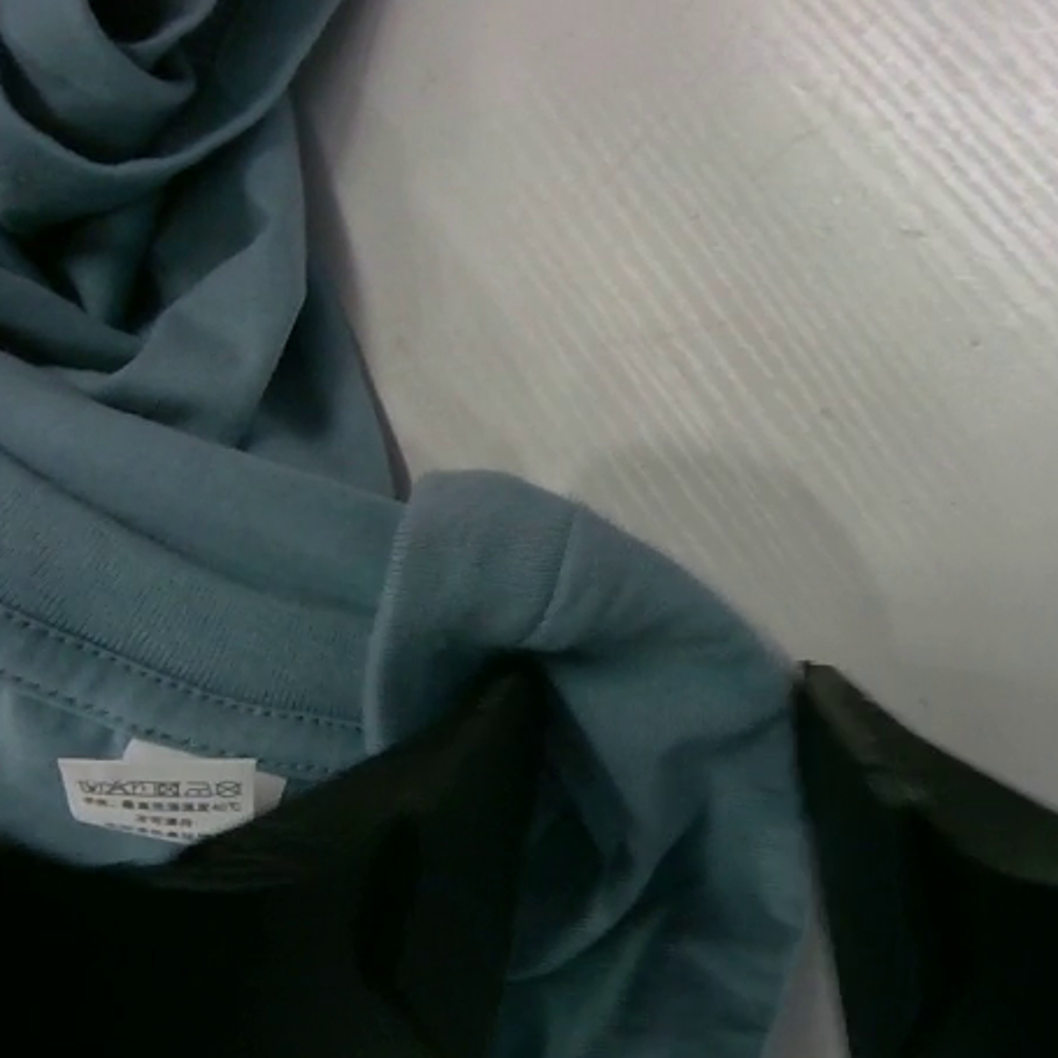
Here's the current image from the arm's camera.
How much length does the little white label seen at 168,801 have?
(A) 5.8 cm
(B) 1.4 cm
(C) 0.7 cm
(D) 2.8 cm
D
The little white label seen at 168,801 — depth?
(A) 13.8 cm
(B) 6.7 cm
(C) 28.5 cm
A
